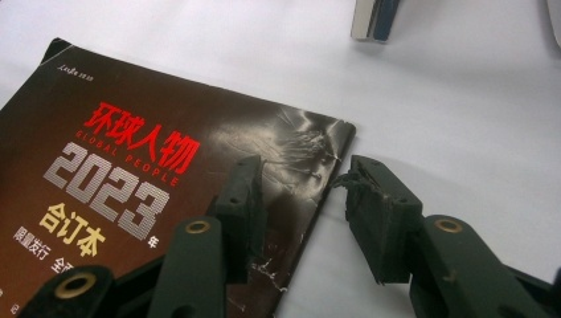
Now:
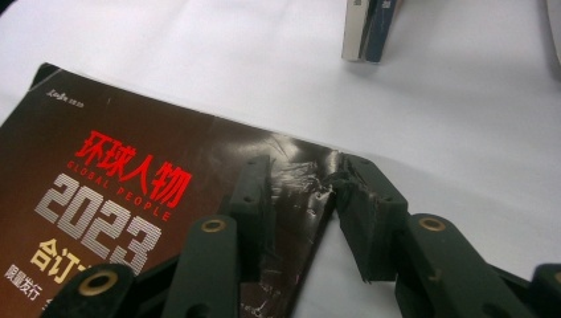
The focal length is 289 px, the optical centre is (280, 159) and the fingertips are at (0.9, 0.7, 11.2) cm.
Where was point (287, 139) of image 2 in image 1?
[295, 111]
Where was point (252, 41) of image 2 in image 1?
[261, 21]
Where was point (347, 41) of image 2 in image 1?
[356, 20]
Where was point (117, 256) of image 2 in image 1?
[125, 219]
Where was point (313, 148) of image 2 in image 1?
[319, 118]
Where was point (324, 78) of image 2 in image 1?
[333, 56]
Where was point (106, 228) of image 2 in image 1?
[114, 193]
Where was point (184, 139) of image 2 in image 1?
[193, 110]
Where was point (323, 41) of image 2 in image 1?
[333, 20]
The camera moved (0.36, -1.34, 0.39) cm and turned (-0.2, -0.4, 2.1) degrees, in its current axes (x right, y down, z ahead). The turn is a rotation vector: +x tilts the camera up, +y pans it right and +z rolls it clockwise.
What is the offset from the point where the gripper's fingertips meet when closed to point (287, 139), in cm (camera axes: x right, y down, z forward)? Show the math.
Same point in image 1: (295, 111)
Lens distortion: small
Corrected for the turn = (295, 111) rotated by (0.2, 0.4, -2.1) degrees = (295, 109)
Shift in y = 109 - 139 = -30 px
Pixels from centre = 109 - 159 = -50 px
Depth = (focal length · move down - pixels from centre · move ahead) / shift = (289 · (-1.34) - (-50) · 0.39) / (-30) = (-387.26 - (-19.5)) / (-30) = -367.76 / (-30) = 12.3 cm
Right of the camera = (x - centre x) · depth / focal length = (287 - 280) · 12.3 / 289 = 0.3 cm
Down from the camera = (y - centre y) · depth / focal length = (139 - 159) · 12.3 / 289 = -0.9 cm
From the fingertips = (right, down, depth) - fingertips = (0.3, -0.9, 12.3) - (0.9, 0.7, 11.2) = (-0.6, -1.6, 1.1) cm
Would closing now pinch that exact spot? maybe
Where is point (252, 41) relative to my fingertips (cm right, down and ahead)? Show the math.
Same point in image 1: (261, 21)
Lens distortion: small
Corrected for the turn = (261, 21) rotated by (0.2, 0.4, -2.1) degrees = (258, 21)
Shift in y = 21 - 41 = -20 px
Pixels from centre = 21 - 159 = -138 px
Depth = (focal length · move down - pixels from centre · move ahead) / shift = (289 · (-1.34) - (-138) · 0.39) / (-20) = (-387.26 - (-53.82)) / (-20) = -333.44 / (-20) = 16.7 cm
Right of the camera = (x - centre x) · depth / focal length = (252 - 280) · 16.7 / 289 = -1.6 cm
Down from the camera = (y - centre y) · depth / focal length = (41 - 159) · 16.7 / 289 = -6.8 cm
From the fingertips = (right, down, depth) - fingertips = (-1.6, -6.8, 16.7) - (0.9, 0.7, 11.2) = (-2.5, -7.5, 5.5) cm
Would closing now pinch that exact spot? no
